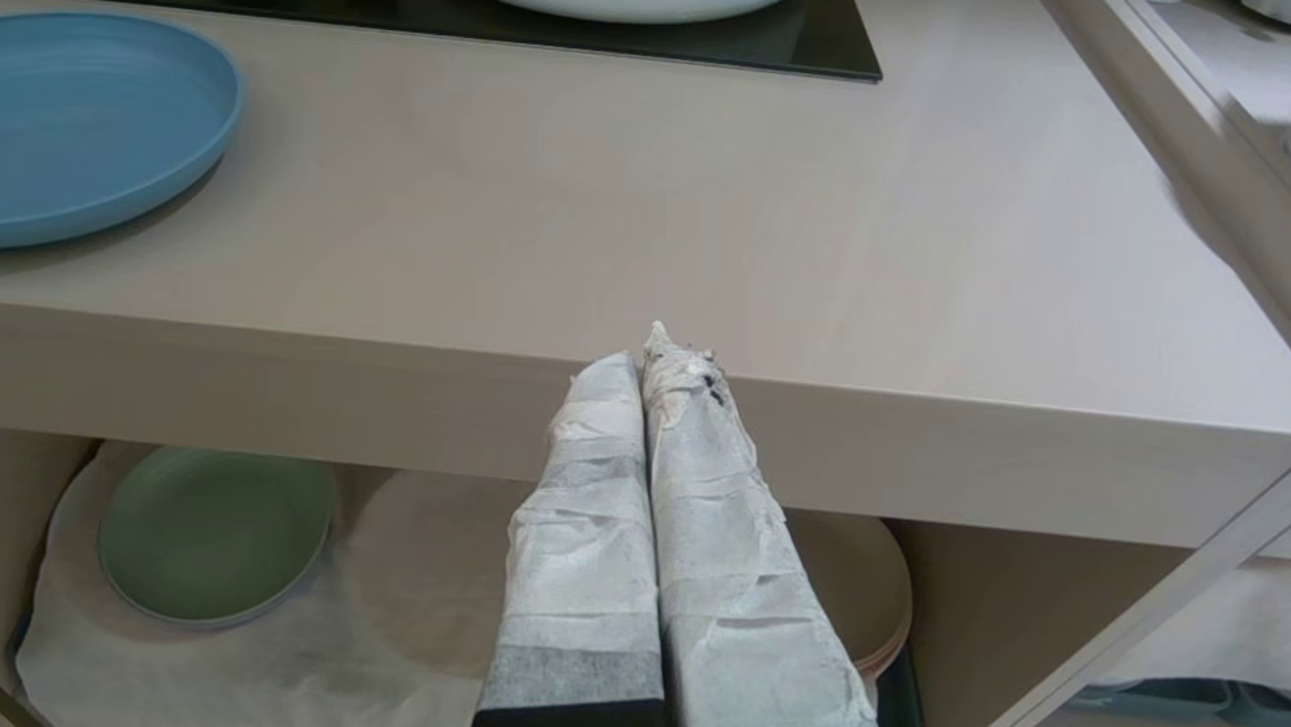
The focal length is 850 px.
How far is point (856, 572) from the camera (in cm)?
75.8
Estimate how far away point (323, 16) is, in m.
0.506
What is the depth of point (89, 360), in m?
0.357
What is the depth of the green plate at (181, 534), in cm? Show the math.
Actual size ≈ 19.9 cm
Edges: (99, 526), (324, 548)
Size in pixels = sqrt((324 - 99)^2 + (548 - 526)^2) = 226 px
Depth = focal length * actual size / size in pixels = 850 * 19.9 / 226 = 74.8 cm
